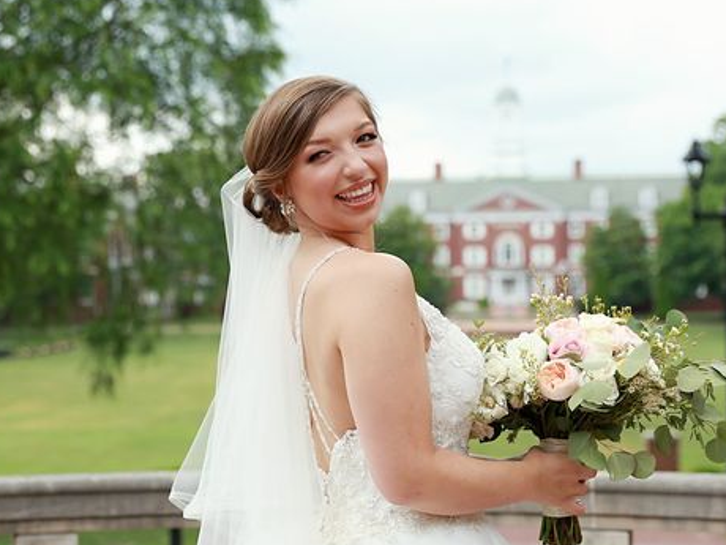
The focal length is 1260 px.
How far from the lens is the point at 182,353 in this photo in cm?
6024

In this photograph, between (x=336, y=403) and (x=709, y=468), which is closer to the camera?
(x=336, y=403)

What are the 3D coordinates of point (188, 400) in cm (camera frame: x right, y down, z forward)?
(-520, 382, 3754)

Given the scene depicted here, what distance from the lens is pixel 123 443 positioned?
27881 millimetres

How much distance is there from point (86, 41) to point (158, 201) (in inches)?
67.4

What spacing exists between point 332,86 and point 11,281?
34.6ft

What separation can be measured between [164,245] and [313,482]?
35.6ft

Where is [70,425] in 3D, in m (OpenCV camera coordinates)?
(-7.33, 3.84, 31.54)

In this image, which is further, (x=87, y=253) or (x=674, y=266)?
(x=674, y=266)

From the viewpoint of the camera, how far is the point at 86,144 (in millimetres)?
12314

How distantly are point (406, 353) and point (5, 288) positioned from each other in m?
10.8

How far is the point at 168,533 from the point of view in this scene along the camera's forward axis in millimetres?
16072

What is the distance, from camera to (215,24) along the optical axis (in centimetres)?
1300

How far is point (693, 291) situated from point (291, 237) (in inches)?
2761

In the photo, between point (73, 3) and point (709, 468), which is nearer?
point (73, 3)

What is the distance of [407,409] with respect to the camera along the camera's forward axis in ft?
8.06

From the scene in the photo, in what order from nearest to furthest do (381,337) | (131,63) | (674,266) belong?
(381,337), (131,63), (674,266)

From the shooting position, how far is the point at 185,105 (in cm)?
1276

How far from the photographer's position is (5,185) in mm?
11853

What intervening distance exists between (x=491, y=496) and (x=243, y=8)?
11.1 m

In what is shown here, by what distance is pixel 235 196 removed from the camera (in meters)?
3.08

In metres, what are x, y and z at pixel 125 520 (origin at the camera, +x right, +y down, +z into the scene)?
(-0.87, 0.90, 4.58)

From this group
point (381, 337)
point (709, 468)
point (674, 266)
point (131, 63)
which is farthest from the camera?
point (674, 266)
